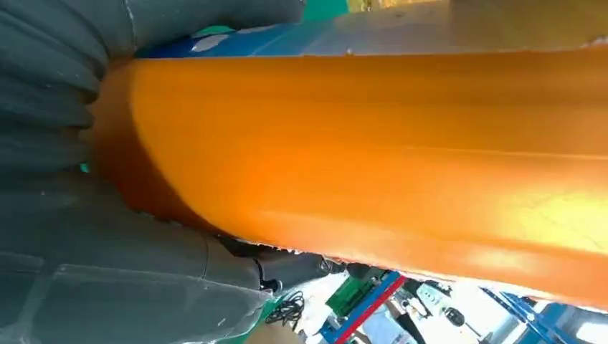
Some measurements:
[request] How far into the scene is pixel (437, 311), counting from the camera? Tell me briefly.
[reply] Maybe 3.98 metres.
